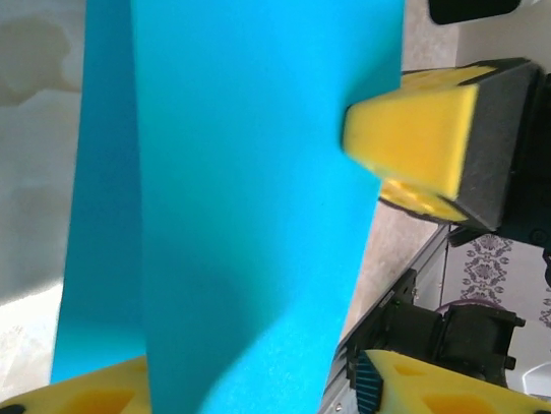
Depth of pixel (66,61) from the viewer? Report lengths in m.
0.151 m, roughly.
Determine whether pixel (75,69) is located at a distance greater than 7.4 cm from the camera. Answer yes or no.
yes
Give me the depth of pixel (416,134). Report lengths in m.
Its depth is about 0.122 m.
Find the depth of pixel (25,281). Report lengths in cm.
About 15.0 cm.
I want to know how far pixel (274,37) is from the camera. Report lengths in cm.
Pixel (274,37) sits about 9.8 cm away.
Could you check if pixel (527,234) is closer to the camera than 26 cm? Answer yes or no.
yes
